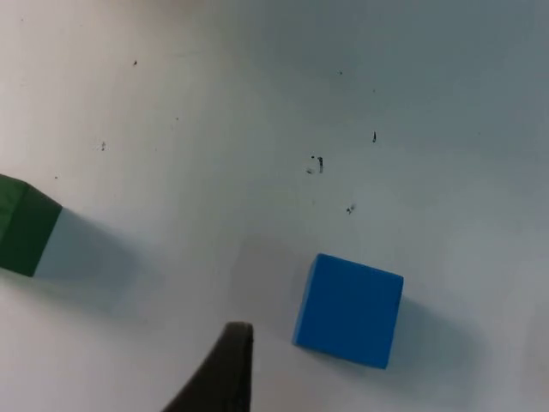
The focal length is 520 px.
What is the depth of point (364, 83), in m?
0.368
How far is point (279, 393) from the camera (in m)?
0.312
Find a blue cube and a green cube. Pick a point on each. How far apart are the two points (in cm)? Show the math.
Blue cube: pixel (349, 310), depth ≈ 27.8 cm
Green cube: pixel (26, 225), depth ≈ 30.4 cm
Offset across the image ≈ 18.8 cm
Depth offset = 30.4 - 27.8 = 2.6 cm
Total distance = sqrt(offset across the image^2 + depth offset^2) = sqrt(18.8^2 + 2.6^2) = 19.0 cm
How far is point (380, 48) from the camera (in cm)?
37.6
